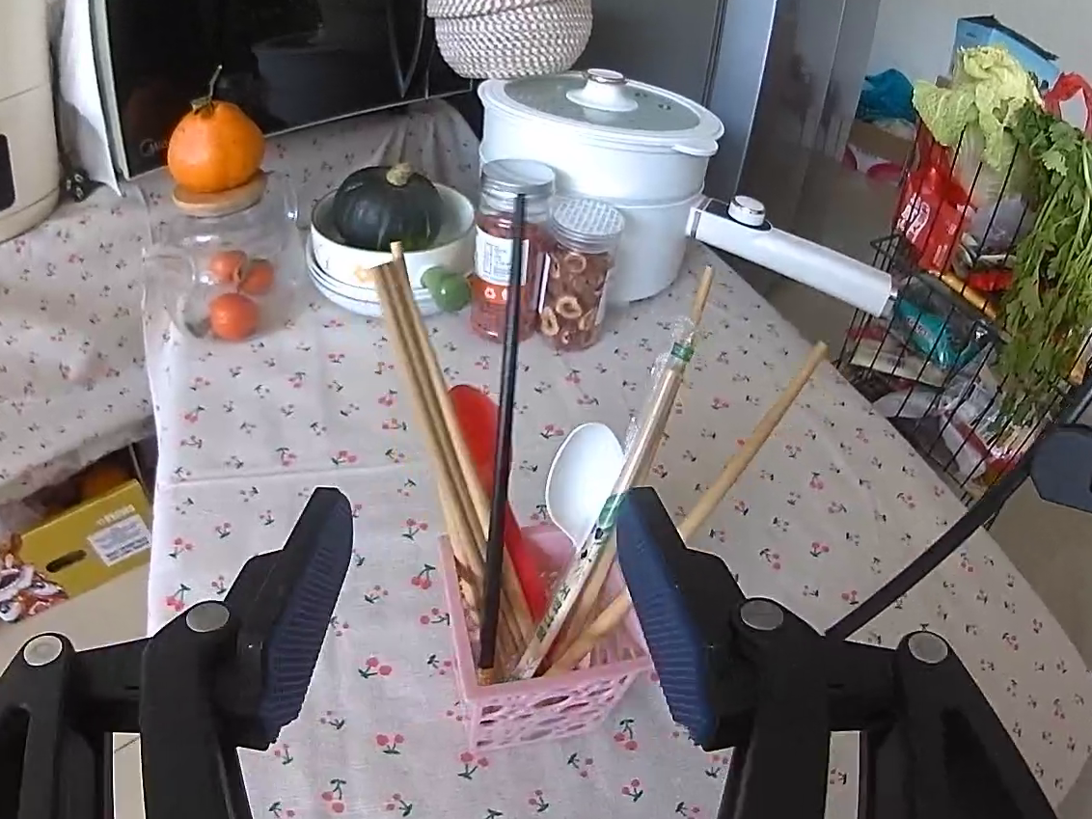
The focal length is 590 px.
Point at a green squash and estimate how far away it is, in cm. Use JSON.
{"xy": [379, 204], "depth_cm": 49.1}
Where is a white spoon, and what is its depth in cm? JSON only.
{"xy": [588, 462], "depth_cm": 23.3}
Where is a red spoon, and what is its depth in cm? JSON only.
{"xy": [530, 580], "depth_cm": 23.8}
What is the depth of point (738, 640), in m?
0.071
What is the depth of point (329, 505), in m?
0.108
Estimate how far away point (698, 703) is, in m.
0.065
